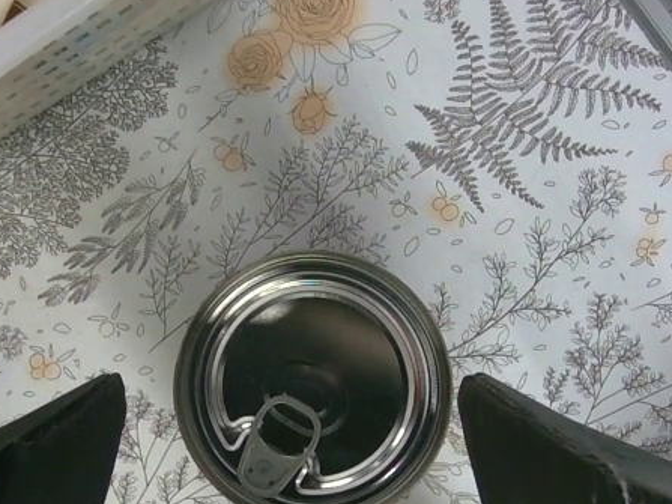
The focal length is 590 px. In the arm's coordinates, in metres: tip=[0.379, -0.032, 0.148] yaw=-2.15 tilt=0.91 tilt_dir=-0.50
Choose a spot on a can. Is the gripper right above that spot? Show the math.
Can: at (311, 379)
Where the gripper would land: (305, 376)
Error right in the image ≈ 0.003 m
Error up in the image ≈ -0.001 m
Image right, in the arm's axes = (cos(yaw), sin(yaw)) = (cos(-2.15), sin(-2.15)) = (-0.547, -0.837)
Image up, in the arm's axes = (-sin(yaw), cos(yaw)) = (0.837, -0.547)
Move = error right · image right + error up · image up = 0.003 · (-0.547, -0.837) + (-0.001) · (0.837, -0.547) = (-0.002, -0.002) m
New position = tip + move = (0.379, -0.032) + (-0.002, -0.002) = (0.377, -0.034) m
Distance to move = √((-0.002)² + (-0.002)²) = 0.003 m
Lined up (within 0.02 m)? 0.003 < 0.02, so yes
